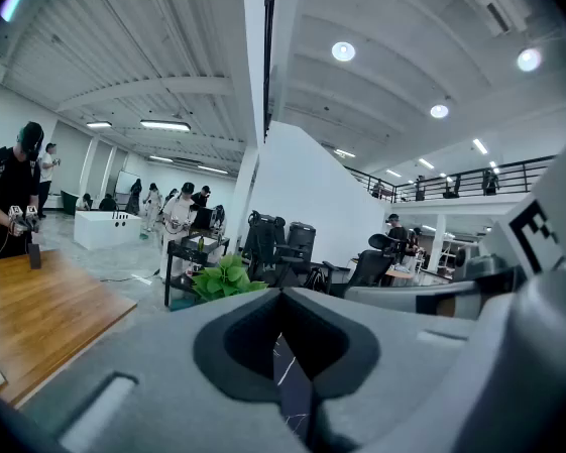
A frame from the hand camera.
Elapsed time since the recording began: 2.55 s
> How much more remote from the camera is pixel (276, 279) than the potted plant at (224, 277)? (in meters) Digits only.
1.16
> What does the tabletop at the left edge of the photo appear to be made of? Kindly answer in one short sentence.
The tabletop appears to be made of wood.
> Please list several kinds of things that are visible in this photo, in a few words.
People, office chairs, a plant, a table, ceiling lights, a railing
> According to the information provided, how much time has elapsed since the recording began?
2.55 s
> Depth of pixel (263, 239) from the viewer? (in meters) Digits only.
3.06
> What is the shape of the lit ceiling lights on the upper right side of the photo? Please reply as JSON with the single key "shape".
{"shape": "round"}
